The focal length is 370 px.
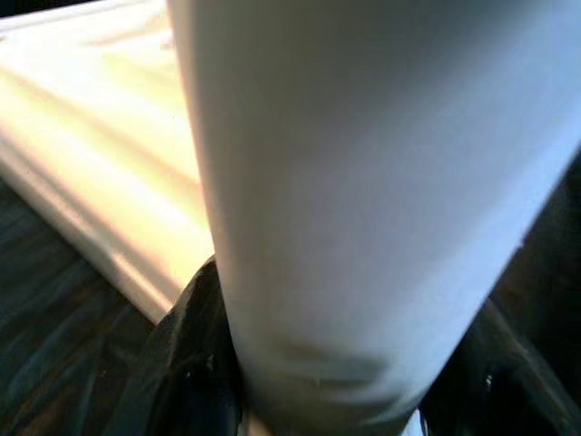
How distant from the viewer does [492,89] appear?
0.045 metres

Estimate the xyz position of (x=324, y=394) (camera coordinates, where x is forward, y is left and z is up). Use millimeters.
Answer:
(58, -5, -29)

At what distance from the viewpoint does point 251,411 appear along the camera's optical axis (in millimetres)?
69

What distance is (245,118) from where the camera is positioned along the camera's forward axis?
5.0cm

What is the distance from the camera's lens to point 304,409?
6.1 centimetres

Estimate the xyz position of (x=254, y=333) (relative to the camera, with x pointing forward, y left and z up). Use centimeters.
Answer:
(5.9, 0.6, -1.9)

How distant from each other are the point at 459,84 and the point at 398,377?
0.141 feet

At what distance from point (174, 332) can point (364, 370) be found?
32mm

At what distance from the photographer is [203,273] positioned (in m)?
0.073

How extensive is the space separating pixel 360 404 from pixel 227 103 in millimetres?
50

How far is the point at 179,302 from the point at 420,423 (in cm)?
4.8

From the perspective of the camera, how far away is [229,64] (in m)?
0.047

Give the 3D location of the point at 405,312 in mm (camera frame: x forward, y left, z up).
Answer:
(52, -16, -14)

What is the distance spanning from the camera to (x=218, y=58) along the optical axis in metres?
0.047

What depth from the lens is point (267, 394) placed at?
63mm

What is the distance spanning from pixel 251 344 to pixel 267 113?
0.121 feet

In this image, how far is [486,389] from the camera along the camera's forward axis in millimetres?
56
